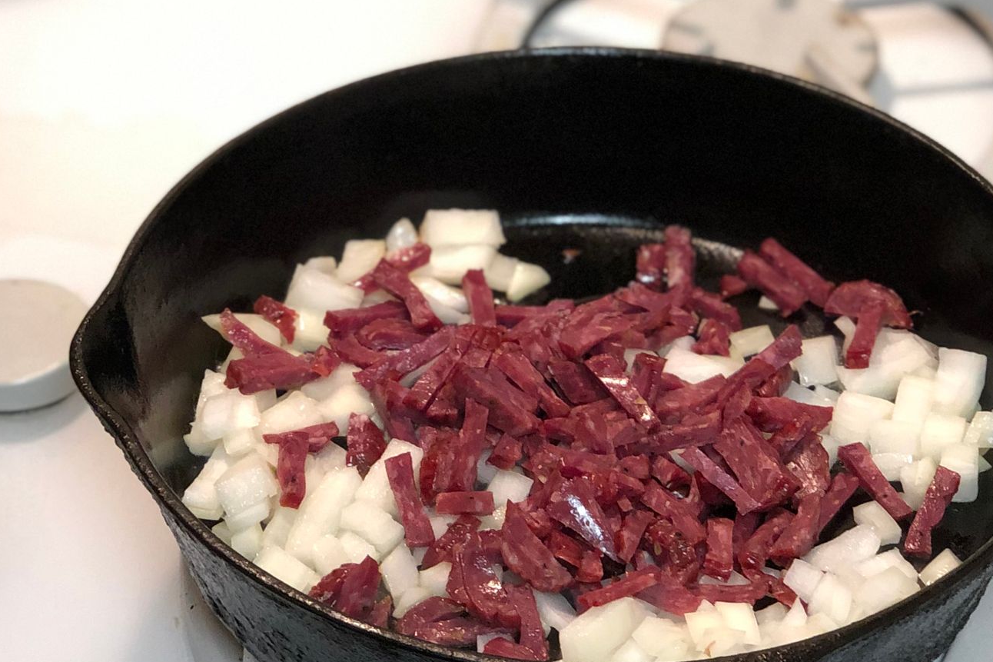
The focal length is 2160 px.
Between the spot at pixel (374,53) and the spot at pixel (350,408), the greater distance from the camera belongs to the spot at pixel (374,53).
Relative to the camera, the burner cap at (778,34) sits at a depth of 76 cm.
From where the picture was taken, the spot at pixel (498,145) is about 70 cm away.
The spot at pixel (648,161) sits 70 cm from the camera.
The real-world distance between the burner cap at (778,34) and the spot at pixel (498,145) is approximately 13 cm.
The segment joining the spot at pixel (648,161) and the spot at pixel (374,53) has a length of 14 cm.
